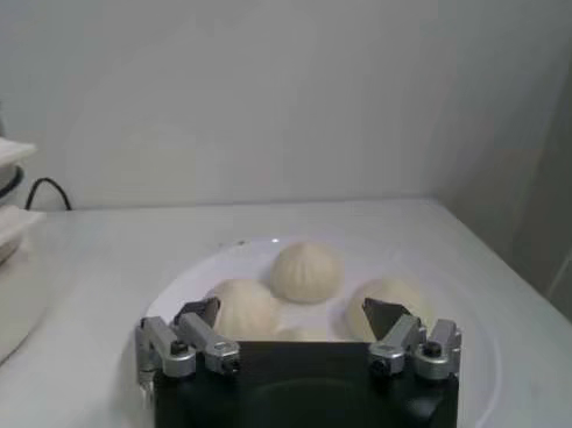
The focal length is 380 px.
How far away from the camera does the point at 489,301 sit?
44.2 cm

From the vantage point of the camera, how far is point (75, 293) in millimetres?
451

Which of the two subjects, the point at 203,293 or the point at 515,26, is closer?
the point at 203,293

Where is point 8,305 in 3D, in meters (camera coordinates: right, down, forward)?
(-0.262, 0.086, 0.349)

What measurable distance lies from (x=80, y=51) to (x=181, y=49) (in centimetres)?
15.1

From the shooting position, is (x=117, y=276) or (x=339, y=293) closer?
(x=339, y=293)

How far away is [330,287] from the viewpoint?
0.430 metres

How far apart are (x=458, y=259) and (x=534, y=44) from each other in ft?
1.209

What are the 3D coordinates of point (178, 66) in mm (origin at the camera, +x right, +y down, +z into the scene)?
(-164, -225, 578)

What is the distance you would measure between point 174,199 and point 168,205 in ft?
0.056

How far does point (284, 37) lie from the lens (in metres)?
0.571

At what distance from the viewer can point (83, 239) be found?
1.896 feet

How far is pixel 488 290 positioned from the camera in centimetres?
46.4

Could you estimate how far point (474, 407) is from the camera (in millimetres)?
304

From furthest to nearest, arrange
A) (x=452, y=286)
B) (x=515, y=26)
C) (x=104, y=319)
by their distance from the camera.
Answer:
(x=515, y=26), (x=452, y=286), (x=104, y=319)

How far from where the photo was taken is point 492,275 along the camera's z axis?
49.3 cm

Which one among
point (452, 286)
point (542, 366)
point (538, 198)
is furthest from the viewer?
point (538, 198)

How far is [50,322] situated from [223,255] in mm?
201

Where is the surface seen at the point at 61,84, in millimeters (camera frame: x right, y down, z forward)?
(-350, -202, 580)

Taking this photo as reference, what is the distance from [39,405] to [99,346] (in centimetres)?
7.3

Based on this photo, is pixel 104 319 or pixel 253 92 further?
pixel 253 92

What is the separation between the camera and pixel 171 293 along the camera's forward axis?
1.315ft

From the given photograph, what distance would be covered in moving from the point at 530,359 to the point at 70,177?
2.260 ft
